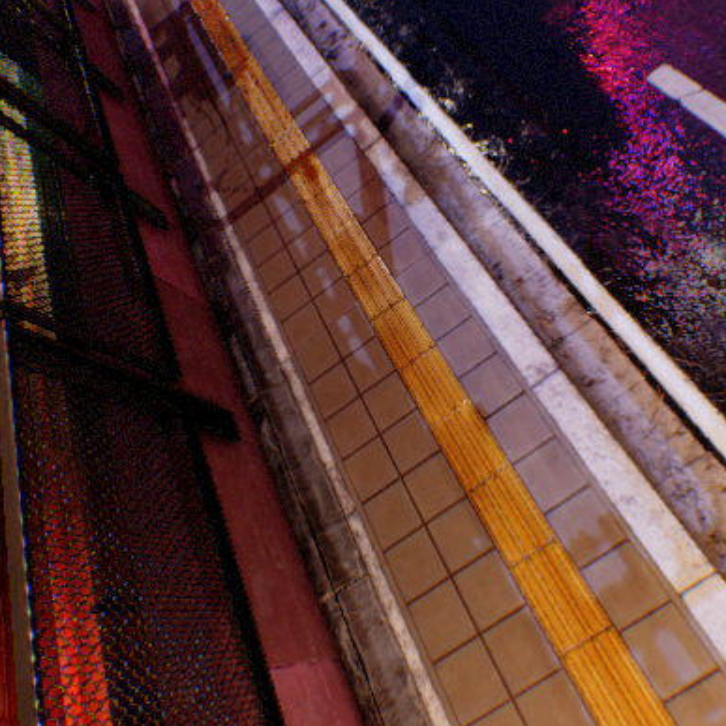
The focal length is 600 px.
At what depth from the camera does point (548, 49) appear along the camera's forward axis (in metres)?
4.98

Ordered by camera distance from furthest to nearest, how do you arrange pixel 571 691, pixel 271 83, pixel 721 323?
pixel 271 83
pixel 721 323
pixel 571 691

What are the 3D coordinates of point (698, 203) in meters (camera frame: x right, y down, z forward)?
(2.33, -1.10, 3.93)

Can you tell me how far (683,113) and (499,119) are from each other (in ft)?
4.80

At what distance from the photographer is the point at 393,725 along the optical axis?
3590 mm

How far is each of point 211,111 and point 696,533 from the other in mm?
6185

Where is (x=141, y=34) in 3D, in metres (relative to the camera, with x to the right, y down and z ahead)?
(-3.03, -4.53, 8.08)

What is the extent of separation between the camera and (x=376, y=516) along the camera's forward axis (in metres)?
4.10

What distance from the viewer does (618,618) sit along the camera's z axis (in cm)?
324

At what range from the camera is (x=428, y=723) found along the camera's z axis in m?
3.53

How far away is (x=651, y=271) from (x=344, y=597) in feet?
9.69

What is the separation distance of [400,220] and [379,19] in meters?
2.88

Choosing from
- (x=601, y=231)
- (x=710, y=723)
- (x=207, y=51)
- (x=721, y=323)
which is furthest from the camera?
(x=207, y=51)

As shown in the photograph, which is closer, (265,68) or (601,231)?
(601,231)

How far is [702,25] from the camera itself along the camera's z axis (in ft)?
14.3

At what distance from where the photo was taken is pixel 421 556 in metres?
3.86

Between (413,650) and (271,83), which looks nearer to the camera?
(413,650)

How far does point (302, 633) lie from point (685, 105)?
447 centimetres

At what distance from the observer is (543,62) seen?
4.96m

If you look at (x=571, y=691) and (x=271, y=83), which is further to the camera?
(x=271, y=83)

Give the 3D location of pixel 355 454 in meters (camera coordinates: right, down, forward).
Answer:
(-0.04, 0.63, 4.32)

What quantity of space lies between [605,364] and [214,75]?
563cm

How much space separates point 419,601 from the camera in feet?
12.4
